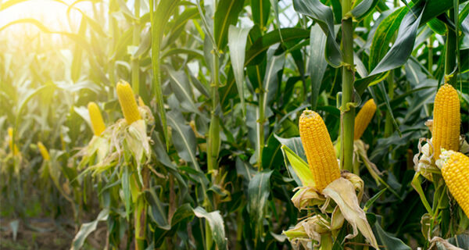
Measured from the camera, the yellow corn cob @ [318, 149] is 90 centimetres away.
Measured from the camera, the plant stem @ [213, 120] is 139 centimetres away.
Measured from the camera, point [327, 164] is 91 centimetres away.
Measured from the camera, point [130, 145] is 132 centimetres away.
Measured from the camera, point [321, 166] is 91 centimetres away.
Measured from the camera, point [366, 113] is 122 centimetres away.
